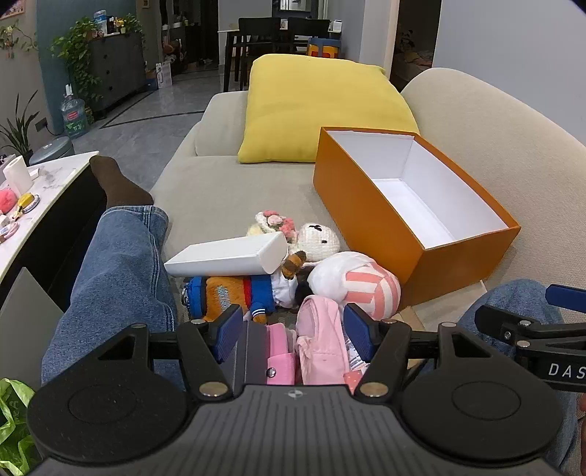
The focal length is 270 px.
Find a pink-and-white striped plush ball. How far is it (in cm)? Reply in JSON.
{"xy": [366, 286], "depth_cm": 25.3}
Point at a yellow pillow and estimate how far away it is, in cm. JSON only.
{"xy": [319, 106], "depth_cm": 53.5}
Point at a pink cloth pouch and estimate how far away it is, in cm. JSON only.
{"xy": [322, 337], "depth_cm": 23.4}
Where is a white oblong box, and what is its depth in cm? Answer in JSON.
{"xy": [227, 256], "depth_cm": 26.8}
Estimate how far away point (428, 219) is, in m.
0.45
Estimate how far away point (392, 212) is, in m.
0.28
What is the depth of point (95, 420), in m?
0.04
